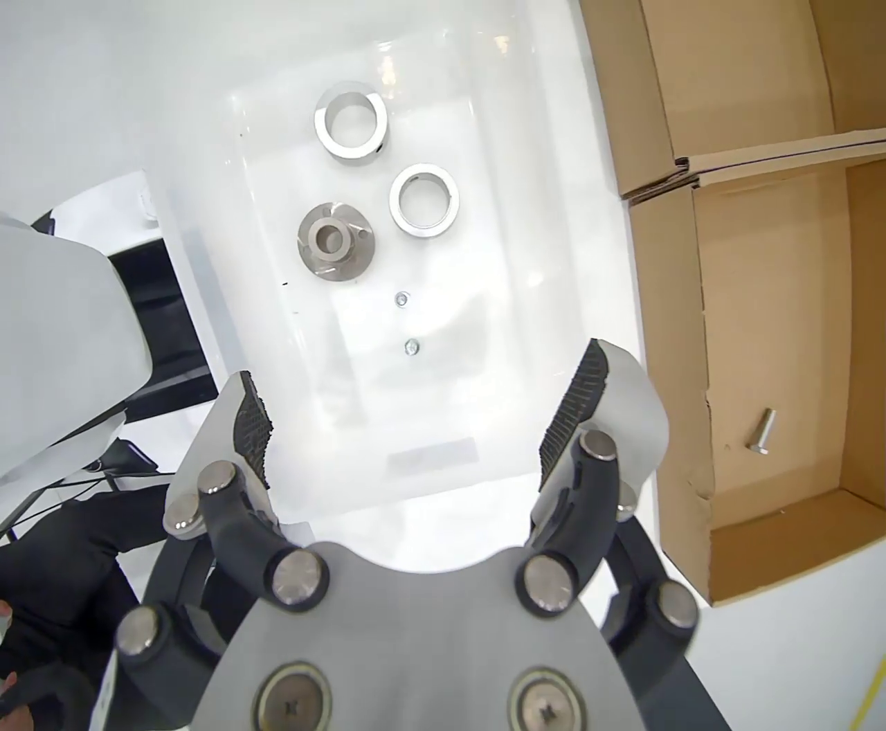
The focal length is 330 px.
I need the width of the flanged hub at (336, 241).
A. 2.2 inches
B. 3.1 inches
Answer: A. 2.2 inches
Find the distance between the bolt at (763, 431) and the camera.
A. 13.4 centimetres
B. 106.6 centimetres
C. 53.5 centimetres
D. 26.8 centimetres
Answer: D. 26.8 centimetres
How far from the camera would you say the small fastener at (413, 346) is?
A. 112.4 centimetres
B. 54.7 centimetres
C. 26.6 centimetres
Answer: C. 26.6 centimetres
